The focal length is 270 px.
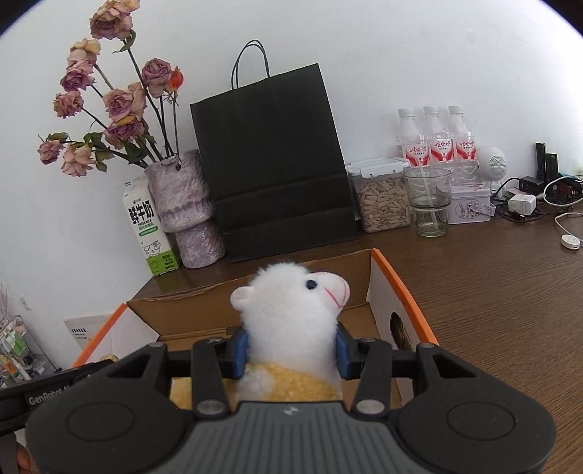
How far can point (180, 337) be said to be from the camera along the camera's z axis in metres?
0.34

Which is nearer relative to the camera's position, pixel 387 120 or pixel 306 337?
pixel 306 337

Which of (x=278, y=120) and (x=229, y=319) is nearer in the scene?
(x=229, y=319)

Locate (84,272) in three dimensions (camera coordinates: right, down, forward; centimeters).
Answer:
(-73.1, 3.3, 75.1)

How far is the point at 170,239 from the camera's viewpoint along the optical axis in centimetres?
57.6

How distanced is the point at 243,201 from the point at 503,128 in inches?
25.17

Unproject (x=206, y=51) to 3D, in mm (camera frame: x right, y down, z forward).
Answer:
(-191, -470, 441)

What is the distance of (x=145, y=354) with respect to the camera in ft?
0.26

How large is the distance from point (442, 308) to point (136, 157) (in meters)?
0.58

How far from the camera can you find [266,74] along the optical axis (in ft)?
1.50

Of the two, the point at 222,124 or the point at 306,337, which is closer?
the point at 306,337

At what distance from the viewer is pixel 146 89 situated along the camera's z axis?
1.135 feet

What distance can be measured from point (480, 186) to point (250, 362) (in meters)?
0.53

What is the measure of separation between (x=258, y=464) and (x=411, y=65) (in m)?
0.65

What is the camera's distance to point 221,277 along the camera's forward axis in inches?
19.67

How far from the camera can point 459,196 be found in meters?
0.42

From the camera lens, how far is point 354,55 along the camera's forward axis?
16.92 inches
